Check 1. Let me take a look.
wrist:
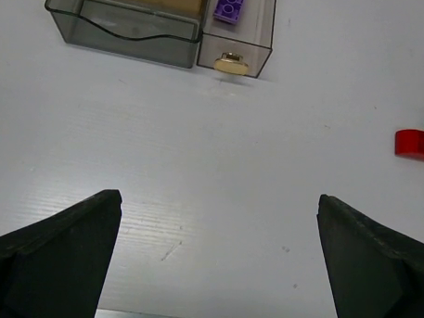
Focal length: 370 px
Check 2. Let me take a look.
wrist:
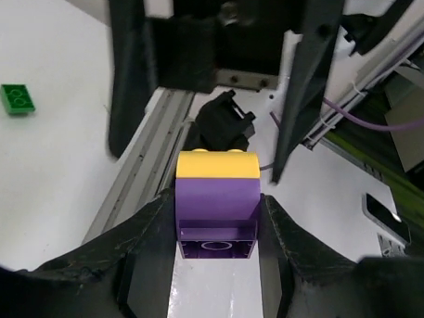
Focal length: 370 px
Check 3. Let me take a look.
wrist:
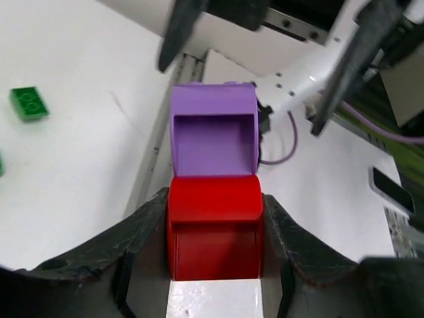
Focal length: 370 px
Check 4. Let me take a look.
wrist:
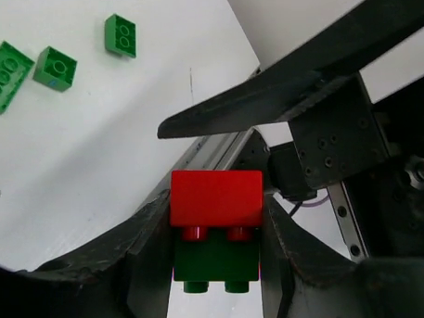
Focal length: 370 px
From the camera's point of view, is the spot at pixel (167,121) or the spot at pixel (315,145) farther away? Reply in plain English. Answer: The spot at pixel (315,145), it's more distant.
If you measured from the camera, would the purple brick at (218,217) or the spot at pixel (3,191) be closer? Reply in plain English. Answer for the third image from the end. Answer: It looks like the purple brick at (218,217) is nearer.
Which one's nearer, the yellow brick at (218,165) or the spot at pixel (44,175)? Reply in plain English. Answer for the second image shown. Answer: Should be the yellow brick at (218,165).
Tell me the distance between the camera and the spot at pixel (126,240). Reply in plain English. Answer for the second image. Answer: Around 93 mm.
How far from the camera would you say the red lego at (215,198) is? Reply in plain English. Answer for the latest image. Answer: Somewhere near 126 mm.
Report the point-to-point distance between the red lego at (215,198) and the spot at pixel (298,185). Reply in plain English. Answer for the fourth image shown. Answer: roughly 401 mm
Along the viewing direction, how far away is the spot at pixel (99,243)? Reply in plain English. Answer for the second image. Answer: Its depth is about 91 mm.
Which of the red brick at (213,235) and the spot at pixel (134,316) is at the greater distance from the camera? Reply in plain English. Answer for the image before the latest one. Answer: The red brick at (213,235).
